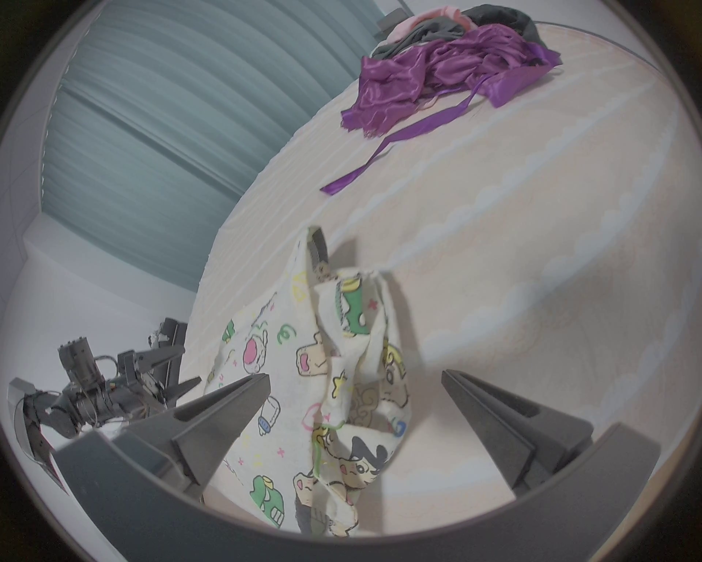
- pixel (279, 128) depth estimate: 1.085 m
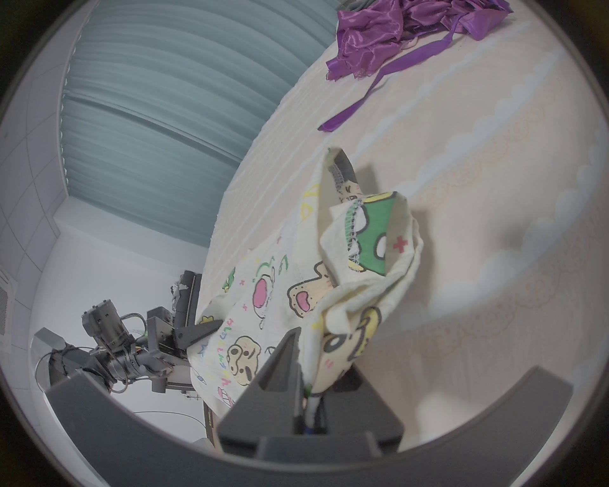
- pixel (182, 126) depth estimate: 1.041 m
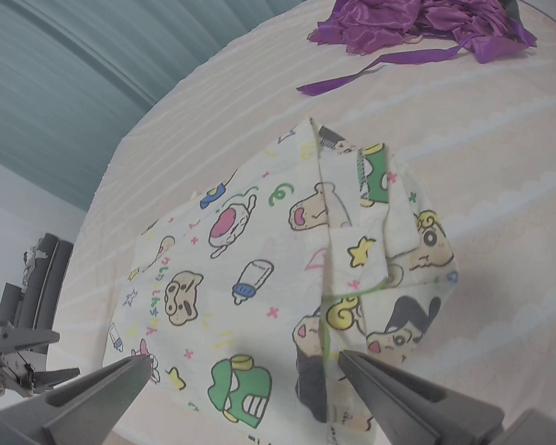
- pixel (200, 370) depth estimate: 0.115 m
